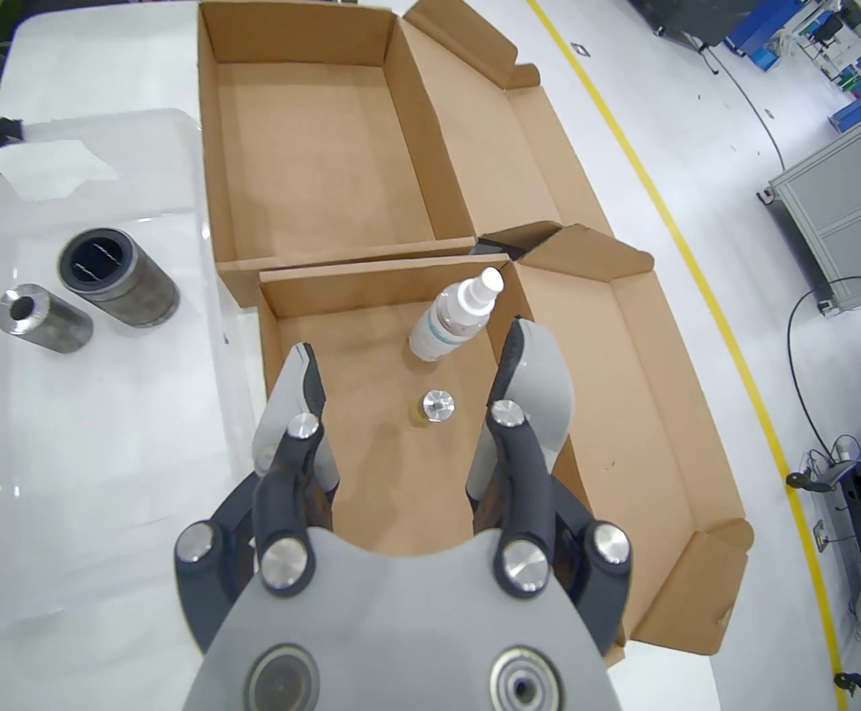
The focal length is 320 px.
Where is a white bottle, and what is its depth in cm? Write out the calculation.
Pixel: (465, 304)
Edge pixels: (439, 295), (477, 333)
Apparent size = √((477 - 439)² + (333 - 295)²) = 54 px
Physical size ≈ 3.8 cm
Distance from the camera = focal length · physical size / apparent size = 320 · 3.8 / 54 = 22.5 cm
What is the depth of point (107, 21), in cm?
34.1
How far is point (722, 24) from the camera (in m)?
2.408
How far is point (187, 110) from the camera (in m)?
0.333
